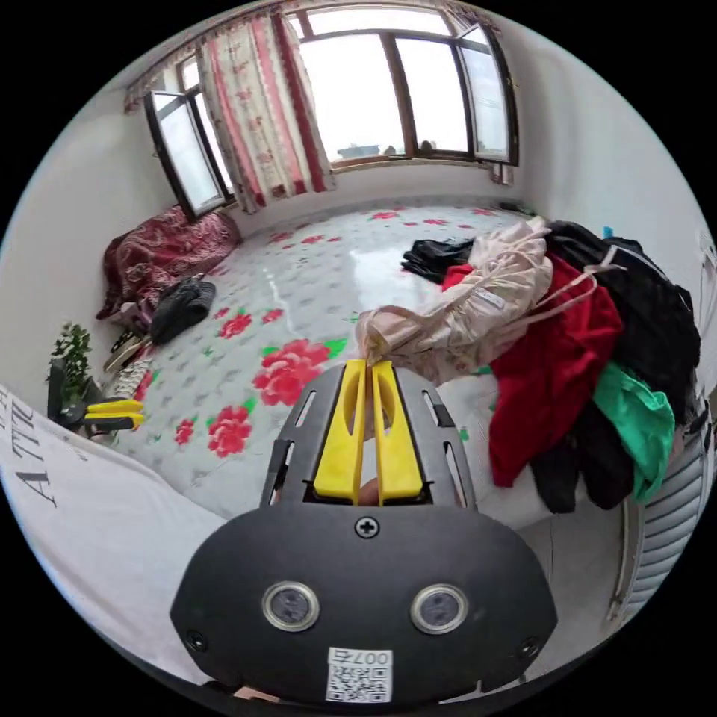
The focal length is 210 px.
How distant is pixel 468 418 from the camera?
0.317 meters

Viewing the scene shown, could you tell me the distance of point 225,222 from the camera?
127.3 centimetres

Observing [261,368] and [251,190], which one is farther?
[251,190]

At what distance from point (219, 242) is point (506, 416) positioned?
1904mm

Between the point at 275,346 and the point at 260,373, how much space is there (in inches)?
3.38

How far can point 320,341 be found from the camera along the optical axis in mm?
488

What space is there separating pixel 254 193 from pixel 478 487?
6.410ft

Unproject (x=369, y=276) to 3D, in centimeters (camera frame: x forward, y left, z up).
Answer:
(64.7, -3.1, 29.3)

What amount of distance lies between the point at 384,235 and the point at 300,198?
0.944 metres

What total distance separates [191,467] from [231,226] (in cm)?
185.2

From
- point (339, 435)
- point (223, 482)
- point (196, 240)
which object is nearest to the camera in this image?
point (339, 435)

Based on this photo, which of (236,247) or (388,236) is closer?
(388,236)

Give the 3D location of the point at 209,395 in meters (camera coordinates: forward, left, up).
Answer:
(0.443, 0.376, -0.072)

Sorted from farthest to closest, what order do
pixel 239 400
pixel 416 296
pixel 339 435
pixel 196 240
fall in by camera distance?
pixel 196 240
pixel 416 296
pixel 239 400
pixel 339 435

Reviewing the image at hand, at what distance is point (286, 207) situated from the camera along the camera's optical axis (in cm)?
130.7

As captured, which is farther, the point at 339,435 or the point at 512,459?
the point at 512,459

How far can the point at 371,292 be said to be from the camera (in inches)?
23.07

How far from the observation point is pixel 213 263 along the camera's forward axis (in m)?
1.151

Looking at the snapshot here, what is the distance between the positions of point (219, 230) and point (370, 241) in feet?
4.294

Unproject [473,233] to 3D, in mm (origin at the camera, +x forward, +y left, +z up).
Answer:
(817, -559, 652)

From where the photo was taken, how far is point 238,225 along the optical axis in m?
1.368

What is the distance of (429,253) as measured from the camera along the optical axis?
0.617 metres

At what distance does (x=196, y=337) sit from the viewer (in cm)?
64.1
